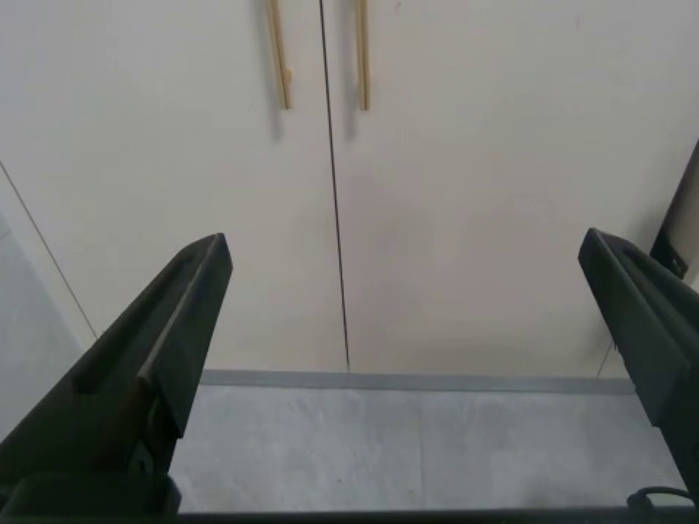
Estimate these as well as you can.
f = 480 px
[request] Let me know the depth of point (236, 462).
[reply] around 29.0 in
[request] What's the camera depth reading for point (149, 85)?
[reply] around 18.8 in
[request] Using depth, how far is point (149, 85) from point (58, 255)?
[reply] around 11.2 in
[request] Tell which is farther away: point (460, 182) or point (564, 350).
[reply] point (564, 350)
[request] what is distance between point (460, 182) and point (168, 219)
[reply] around 13.7 in
[request] Estimate depth: point (168, 219).
[reply] around 22.6 in
